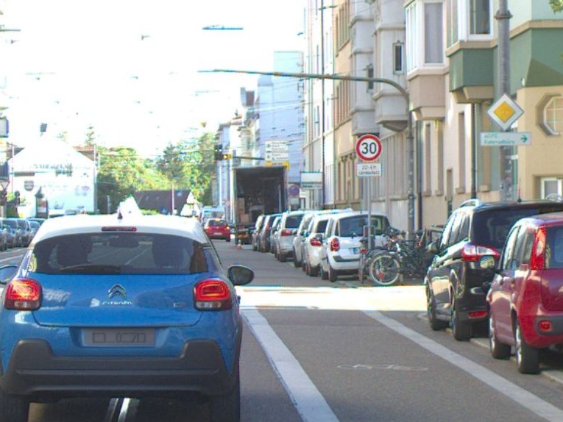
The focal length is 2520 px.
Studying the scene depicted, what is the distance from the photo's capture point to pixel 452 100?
228ft

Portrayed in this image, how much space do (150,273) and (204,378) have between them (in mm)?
773

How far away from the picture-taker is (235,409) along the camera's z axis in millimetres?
16818

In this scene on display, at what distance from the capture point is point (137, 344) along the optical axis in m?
16.4

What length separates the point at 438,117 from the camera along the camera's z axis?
259 ft

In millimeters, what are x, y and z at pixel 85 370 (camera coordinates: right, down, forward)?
(-1273, 1032, 16367)

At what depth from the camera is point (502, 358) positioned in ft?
85.8

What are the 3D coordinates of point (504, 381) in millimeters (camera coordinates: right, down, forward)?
(2017, 1534, 22872)

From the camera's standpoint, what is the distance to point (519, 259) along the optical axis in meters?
26.1

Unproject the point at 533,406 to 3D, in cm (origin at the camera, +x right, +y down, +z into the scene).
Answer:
(199, 154, 1996)

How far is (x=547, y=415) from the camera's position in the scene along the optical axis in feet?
63.3

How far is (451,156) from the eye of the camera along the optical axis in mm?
75212

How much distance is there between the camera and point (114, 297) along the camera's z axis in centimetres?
1648
